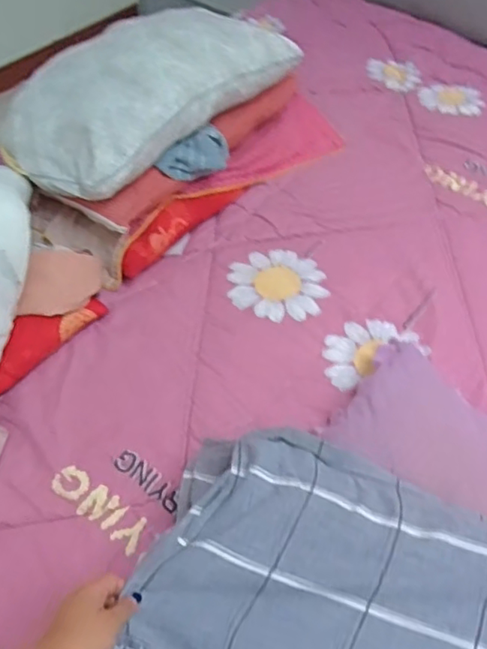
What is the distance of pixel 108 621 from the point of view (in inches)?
20.01

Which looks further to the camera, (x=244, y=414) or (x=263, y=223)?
(x=263, y=223)

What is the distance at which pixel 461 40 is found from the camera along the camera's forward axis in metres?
1.565

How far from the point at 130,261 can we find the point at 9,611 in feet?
1.828

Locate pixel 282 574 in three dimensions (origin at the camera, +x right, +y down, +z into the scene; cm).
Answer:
(3.8, 24.1, 56.8)

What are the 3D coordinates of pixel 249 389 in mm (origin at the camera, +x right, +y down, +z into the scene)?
(10, 105, 948)

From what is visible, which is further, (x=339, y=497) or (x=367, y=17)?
(x=367, y=17)

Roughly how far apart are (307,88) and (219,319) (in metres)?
0.702

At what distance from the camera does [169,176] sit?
1.031 metres

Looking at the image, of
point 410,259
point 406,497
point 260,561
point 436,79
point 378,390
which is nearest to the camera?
point 260,561

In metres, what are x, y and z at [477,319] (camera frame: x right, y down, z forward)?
(0.401, -0.008, 0.990)

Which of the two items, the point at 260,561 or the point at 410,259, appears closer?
the point at 260,561

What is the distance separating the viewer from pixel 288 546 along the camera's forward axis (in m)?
0.587

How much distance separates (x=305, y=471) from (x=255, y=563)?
0.115 m

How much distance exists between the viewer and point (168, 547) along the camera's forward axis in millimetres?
584

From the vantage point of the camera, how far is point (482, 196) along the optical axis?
119.9cm

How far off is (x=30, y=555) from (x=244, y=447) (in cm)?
34.7

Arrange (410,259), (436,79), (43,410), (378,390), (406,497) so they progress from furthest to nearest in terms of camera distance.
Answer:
(436,79)
(410,259)
(43,410)
(378,390)
(406,497)

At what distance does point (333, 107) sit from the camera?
1.352m

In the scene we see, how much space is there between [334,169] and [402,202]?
0.161 meters

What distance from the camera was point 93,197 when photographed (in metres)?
0.926

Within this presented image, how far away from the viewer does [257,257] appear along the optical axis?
3.606 feet

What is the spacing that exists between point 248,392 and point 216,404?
0.055 meters
